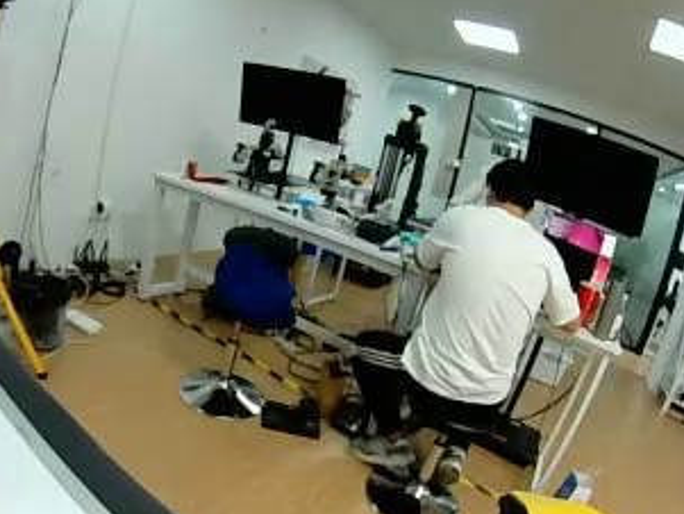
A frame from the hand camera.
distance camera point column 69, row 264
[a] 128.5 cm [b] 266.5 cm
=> b
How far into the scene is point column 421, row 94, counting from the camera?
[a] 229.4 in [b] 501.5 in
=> a
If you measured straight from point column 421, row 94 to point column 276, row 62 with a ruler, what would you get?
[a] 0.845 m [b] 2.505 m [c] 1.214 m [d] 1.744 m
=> b
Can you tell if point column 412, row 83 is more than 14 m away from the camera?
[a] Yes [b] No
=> b
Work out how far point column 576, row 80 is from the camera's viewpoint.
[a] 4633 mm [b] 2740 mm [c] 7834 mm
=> a
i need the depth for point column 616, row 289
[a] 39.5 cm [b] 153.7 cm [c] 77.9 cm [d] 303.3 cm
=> b
